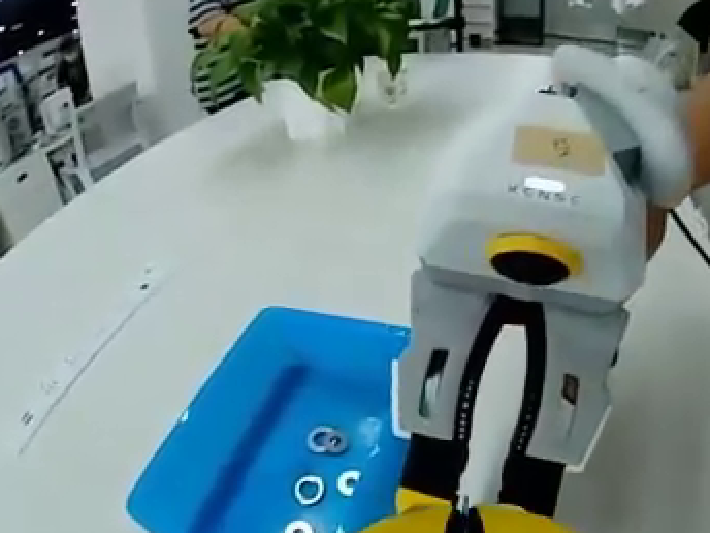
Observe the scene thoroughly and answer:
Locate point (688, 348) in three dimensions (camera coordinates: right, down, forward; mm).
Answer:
(248, 58, 254)

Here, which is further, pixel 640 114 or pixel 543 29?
pixel 543 29

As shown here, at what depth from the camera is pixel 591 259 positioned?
105mm

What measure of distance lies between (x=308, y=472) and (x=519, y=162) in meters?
0.213

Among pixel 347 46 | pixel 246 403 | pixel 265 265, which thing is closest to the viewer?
pixel 246 403

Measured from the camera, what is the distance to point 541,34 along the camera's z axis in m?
5.012

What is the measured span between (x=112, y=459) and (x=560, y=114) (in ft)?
1.136

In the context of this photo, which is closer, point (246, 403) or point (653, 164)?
point (653, 164)

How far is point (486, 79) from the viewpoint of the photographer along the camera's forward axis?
3.720 ft

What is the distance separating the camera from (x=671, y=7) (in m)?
3.799

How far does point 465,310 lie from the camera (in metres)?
0.161

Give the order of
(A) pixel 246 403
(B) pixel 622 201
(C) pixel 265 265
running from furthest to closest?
1. (C) pixel 265 265
2. (A) pixel 246 403
3. (B) pixel 622 201

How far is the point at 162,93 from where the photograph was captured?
272.8 centimetres

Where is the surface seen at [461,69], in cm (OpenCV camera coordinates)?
(31.6, -65.8, 130.8)

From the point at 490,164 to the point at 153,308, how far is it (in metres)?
0.405

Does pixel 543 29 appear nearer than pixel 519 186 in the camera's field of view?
No

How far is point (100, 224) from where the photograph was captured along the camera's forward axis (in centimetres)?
67.3

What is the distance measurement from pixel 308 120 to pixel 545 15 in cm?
576.5

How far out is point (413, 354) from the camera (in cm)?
16.5

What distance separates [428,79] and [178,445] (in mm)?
1198

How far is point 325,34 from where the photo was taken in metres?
0.596

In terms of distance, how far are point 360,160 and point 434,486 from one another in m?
0.568

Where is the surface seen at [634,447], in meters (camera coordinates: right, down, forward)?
(0.163, 0.108, 0.204)
